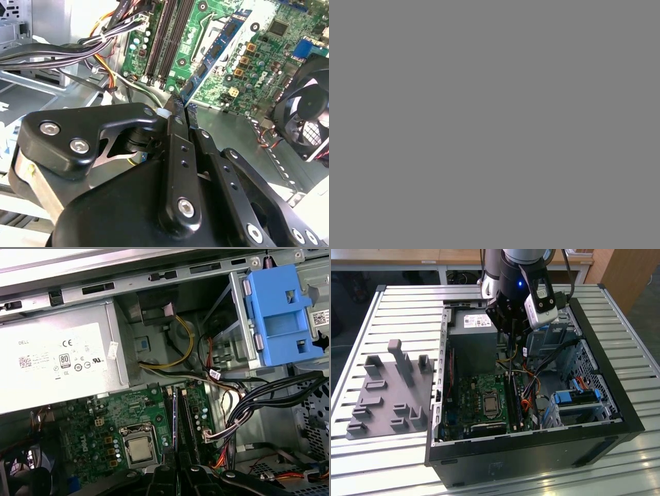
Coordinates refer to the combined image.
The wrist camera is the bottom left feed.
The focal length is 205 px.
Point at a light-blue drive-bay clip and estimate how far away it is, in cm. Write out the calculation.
Pixel: (277, 311)
Opposite edges: (272, 268), (293, 361)
Size in pixels = sqrt((293 - 272)**2 + (361 - 268)**2) = 95 px
Actual size ~ 8.1 cm
Depth = focal length * actual size / size in pixels = 205 * 8.1 / 95 = 17.5 cm
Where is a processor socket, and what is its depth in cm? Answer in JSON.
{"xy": [140, 448], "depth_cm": 31.0}
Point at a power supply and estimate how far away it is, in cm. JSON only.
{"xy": [57, 359], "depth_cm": 17.7}
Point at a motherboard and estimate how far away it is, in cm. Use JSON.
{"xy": [103, 424], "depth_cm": 31.6}
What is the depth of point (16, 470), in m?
0.192
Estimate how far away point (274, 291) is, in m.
0.169
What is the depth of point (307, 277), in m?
0.180
